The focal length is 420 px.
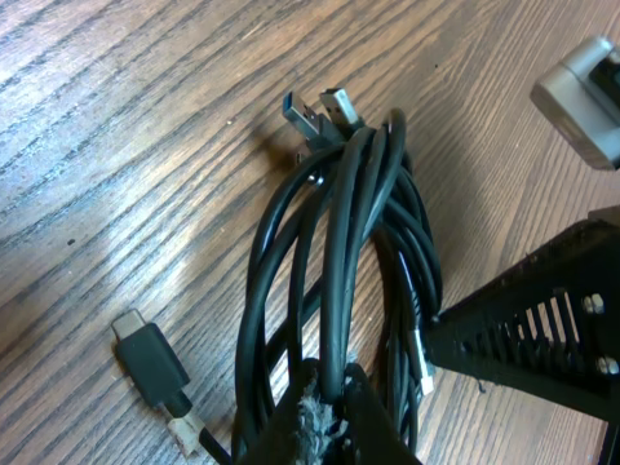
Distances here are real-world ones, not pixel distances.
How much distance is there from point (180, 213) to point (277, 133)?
48 mm

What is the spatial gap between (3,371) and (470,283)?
200mm

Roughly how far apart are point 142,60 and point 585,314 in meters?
0.166

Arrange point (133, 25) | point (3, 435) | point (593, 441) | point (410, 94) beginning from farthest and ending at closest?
point (593, 441), point (410, 94), point (133, 25), point (3, 435)

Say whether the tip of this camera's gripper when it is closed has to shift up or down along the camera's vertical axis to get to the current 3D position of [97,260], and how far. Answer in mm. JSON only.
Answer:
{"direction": "up", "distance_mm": 26}

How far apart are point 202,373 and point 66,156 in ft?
0.256

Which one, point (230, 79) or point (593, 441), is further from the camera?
point (593, 441)

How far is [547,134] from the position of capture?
0.278 m

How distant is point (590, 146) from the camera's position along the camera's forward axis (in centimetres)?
13.6

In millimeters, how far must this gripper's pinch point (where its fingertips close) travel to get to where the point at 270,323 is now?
63

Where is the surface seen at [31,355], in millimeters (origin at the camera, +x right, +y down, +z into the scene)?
(-74, 33, 117)

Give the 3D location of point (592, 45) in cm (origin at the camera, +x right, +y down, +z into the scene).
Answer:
(8.9, -5.9, 12.6)

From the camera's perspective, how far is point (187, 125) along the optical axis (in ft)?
0.469

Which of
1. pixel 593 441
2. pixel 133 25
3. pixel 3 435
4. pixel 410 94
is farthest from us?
pixel 593 441

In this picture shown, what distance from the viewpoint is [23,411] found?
115mm

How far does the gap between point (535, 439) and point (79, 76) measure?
29.9 centimetres

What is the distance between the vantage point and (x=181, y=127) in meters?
0.142

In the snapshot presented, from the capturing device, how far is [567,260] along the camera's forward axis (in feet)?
0.433

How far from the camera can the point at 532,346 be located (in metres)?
0.146

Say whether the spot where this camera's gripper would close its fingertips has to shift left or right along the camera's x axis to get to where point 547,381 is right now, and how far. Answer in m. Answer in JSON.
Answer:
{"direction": "right", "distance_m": 0.078}

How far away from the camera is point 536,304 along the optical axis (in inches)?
5.58

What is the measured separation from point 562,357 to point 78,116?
175 millimetres

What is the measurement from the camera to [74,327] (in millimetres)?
122

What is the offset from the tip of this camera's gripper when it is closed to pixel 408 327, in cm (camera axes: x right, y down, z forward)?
(3.7, 0.6, 8.1)

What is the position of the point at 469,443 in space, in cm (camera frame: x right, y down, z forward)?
(8.5, 11.2, 21.6)

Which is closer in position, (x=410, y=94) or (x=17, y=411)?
(x=17, y=411)

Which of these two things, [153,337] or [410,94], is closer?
[153,337]
